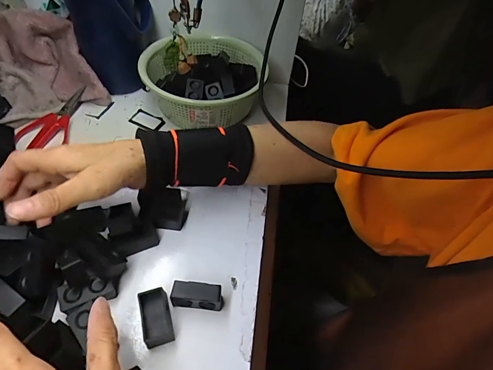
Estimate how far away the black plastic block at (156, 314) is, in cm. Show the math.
Opposite edges: (150, 290), (160, 345)
Physical span: about 4.8 cm
Apparent span = sqrt((160 - 150)^2 + (345 - 290)^2) = 56 px
Focal length: about 340 px
Depth = focal length * physical span / apparent span = 340 * 4.8 / 56 = 29.1 cm
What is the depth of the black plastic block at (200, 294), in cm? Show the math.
Opposite edges: (170, 294), (223, 299)
Physical span: about 4.6 cm
Apparent span = sqrt((223 - 170)^2 + (299 - 294)^2) = 53 px
Depth = focal length * physical span / apparent span = 340 * 4.6 / 53 = 29.5 cm
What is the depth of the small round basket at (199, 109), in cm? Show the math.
Opposite edges: (137, 68), (260, 68)
Physical span: about 18.1 cm
Apparent span = 260 - 137 = 123 px
Depth = focal length * physical span / apparent span = 340 * 18.1 / 123 = 50.0 cm
